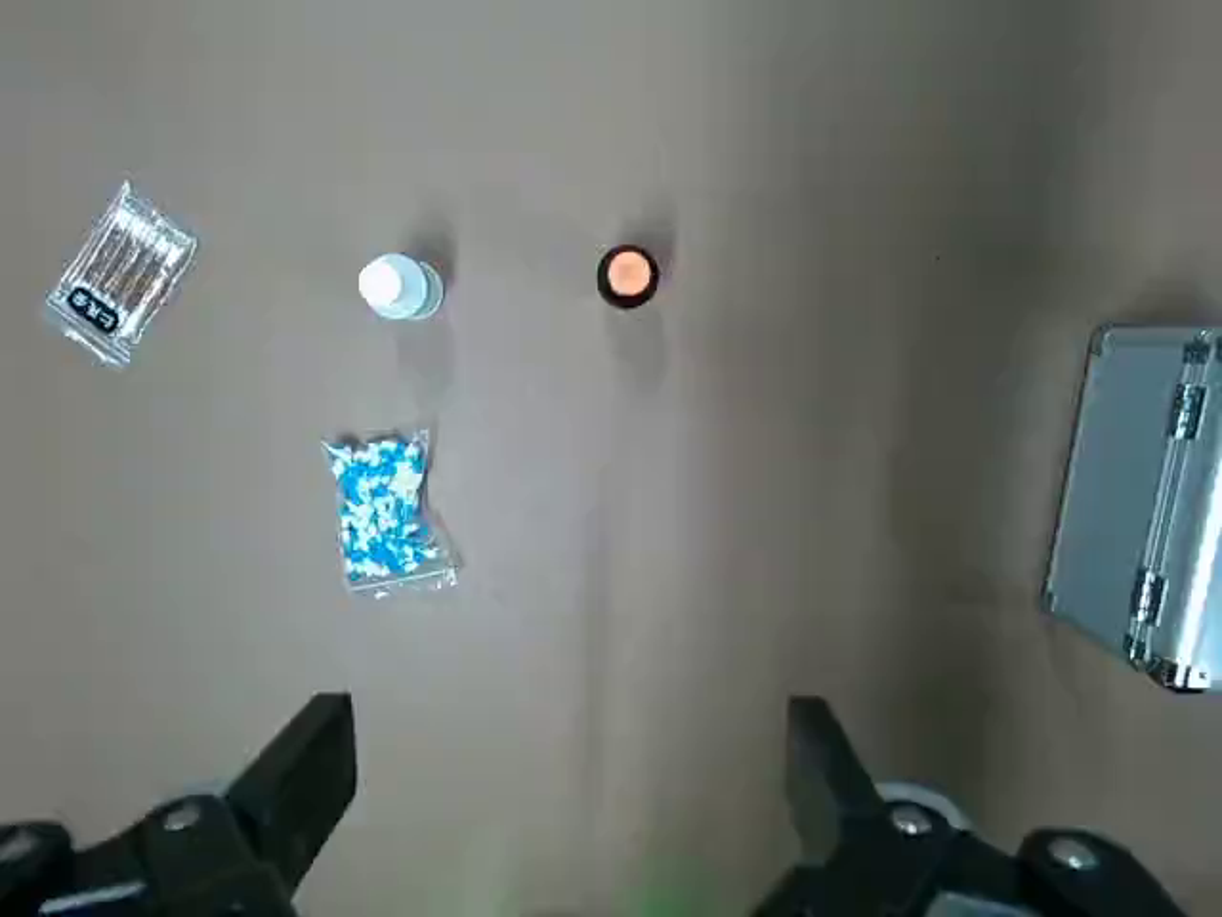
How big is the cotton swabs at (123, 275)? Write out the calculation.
Physical span ≈ 12.7 cm
Endpoints: (77, 343), (163, 217)
Span in pixels = sqrt((163 - 77)^2 + (343 - 217)^2) = 153 px
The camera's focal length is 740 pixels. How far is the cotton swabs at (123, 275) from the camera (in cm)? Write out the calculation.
Distance = focal length * physical span / span in pixels = 740 * 12.7 / 153 = 61.4 cm
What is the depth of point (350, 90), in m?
0.566
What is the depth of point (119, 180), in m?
0.576
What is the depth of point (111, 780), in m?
0.667
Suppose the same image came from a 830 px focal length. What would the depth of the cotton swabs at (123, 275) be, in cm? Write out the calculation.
Distance = focal length * physical span / span in pixels = 830 * 12.7 / 153 = 68.9 cm
